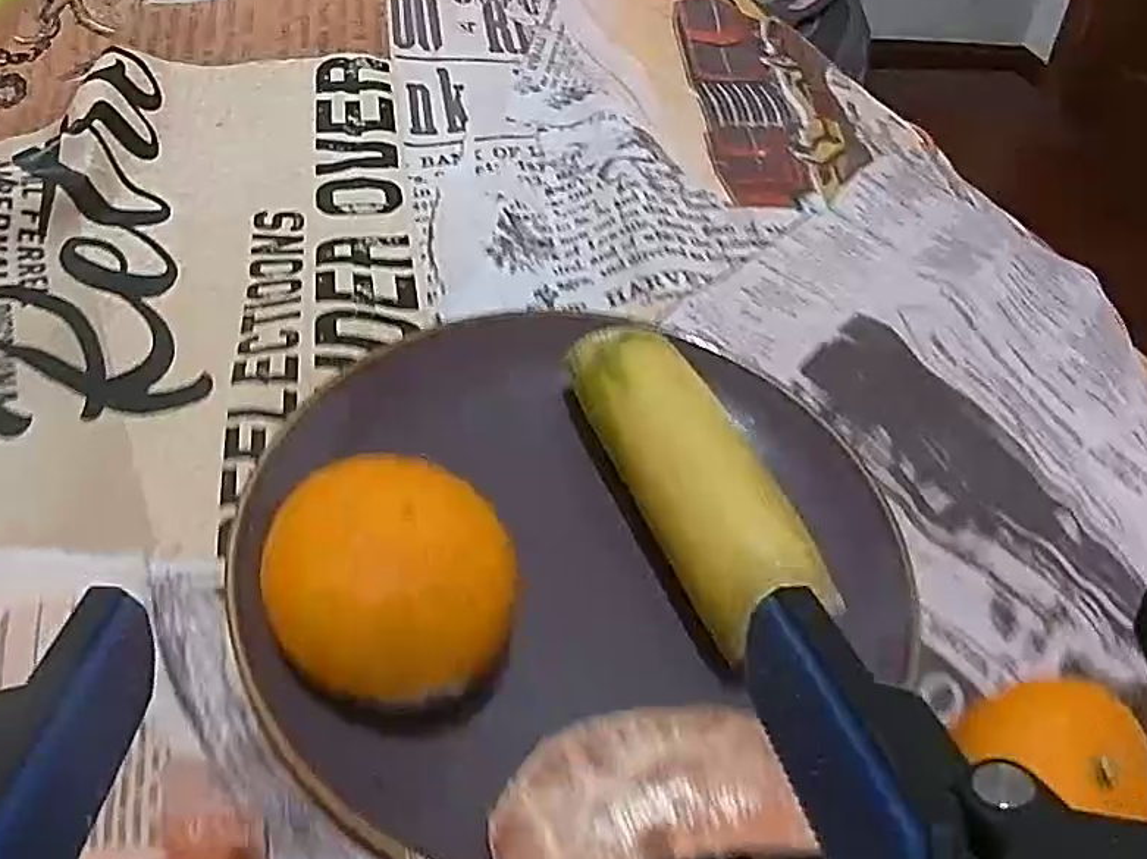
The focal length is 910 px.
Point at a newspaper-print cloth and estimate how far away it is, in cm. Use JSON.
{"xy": [291, 132], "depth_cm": 45.7}
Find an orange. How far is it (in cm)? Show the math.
Position in the image: (389, 570)
Opposite edges: (262, 560), (514, 602)
Size in pixels = √((514 − 262)² + (602 − 560)²) = 255 px
Real size ≈ 6.1 cm
Depth = focal length × real size ÷ size in pixels = 910 × 6.1 ÷ 255 = 21.8 cm
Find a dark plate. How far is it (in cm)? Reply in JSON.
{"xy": [470, 398], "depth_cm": 29.0}
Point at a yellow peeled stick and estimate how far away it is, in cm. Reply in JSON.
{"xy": [715, 511], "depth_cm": 23.4}
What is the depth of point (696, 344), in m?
0.31
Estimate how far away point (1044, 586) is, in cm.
25.0
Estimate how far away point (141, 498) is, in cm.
26.2
